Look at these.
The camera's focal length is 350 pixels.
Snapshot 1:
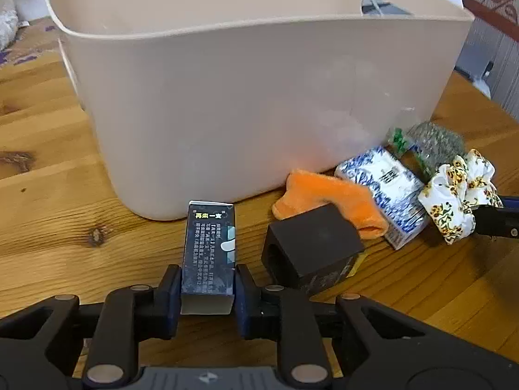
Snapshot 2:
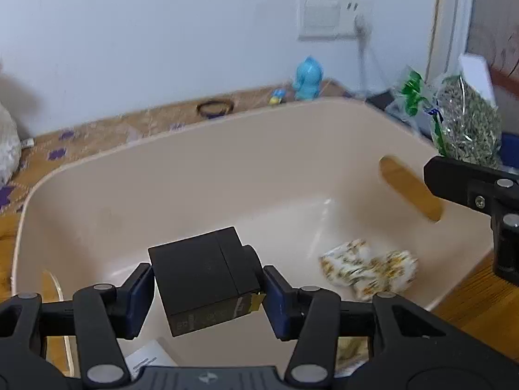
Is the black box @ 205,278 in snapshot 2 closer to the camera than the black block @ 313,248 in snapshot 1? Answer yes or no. yes
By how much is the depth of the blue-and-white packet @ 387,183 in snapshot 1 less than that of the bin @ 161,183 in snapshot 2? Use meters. 0.090m
